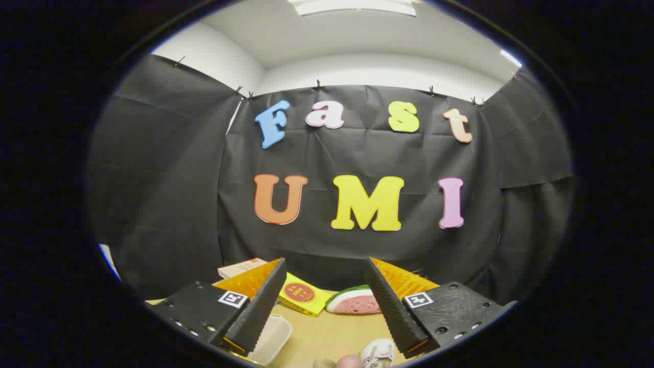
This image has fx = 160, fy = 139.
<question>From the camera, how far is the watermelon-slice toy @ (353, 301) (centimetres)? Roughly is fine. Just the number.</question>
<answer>44</answer>
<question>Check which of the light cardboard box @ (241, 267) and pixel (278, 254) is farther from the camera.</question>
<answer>pixel (278, 254)</answer>
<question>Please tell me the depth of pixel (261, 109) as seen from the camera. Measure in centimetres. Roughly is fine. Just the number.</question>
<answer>99</answer>
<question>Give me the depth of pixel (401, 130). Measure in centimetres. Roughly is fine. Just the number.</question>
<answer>79</answer>
